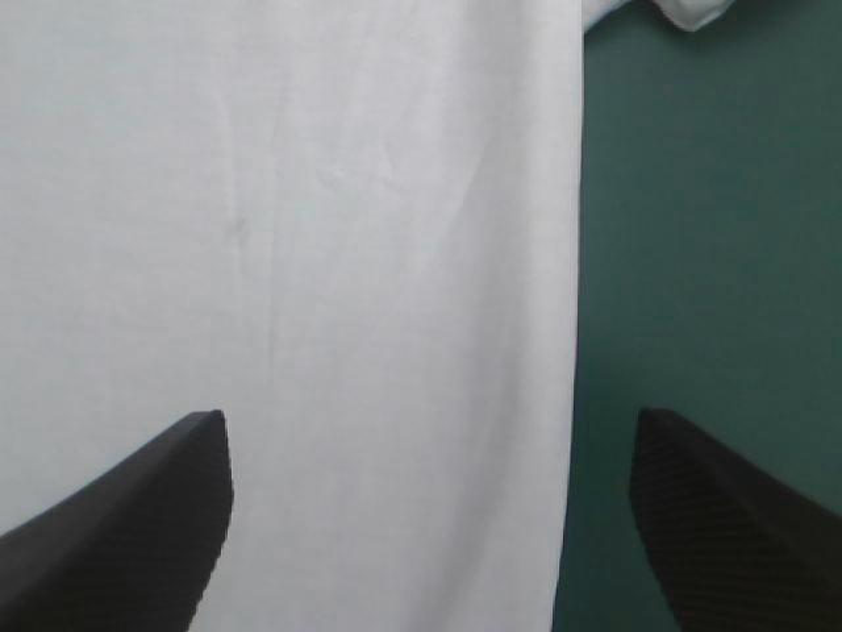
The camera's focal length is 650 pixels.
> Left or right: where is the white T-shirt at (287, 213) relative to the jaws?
Left
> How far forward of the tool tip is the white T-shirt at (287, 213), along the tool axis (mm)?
Around 154 millimeters
